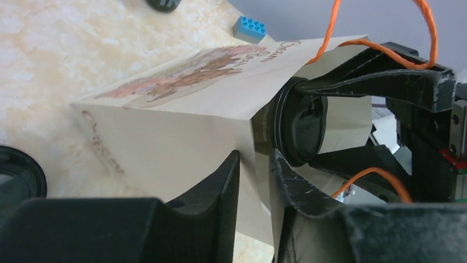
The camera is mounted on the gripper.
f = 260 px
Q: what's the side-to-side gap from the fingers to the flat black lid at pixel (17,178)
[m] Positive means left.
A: +0.240
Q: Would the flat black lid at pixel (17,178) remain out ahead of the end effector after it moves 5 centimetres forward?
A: nope
